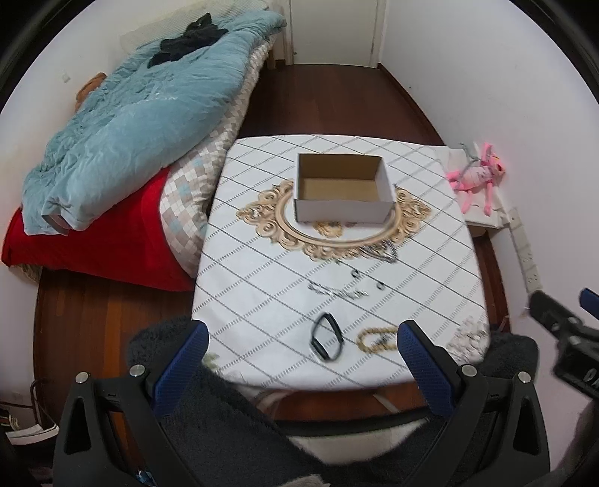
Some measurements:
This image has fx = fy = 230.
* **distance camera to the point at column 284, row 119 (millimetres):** 1264
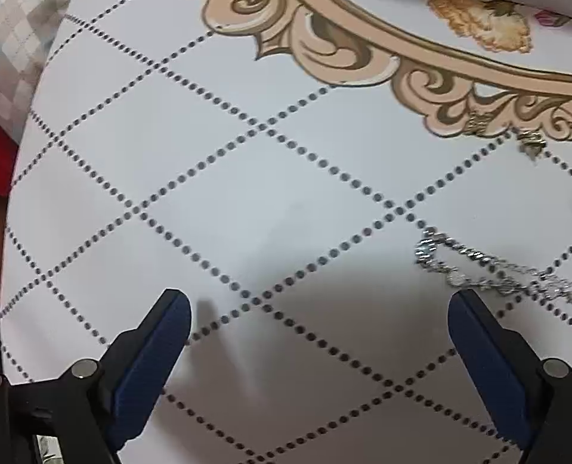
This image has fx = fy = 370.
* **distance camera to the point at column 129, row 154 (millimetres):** 148
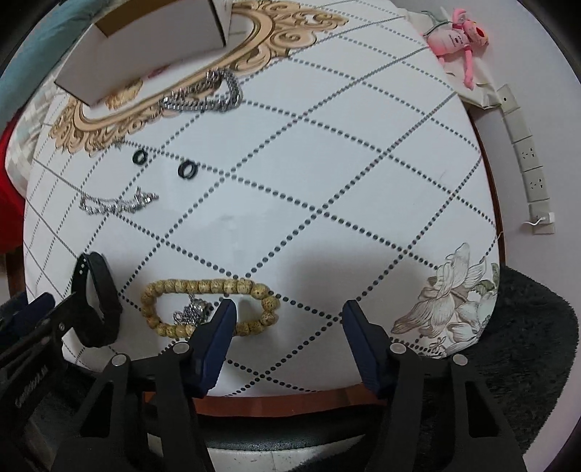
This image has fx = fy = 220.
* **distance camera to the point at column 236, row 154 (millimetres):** 136
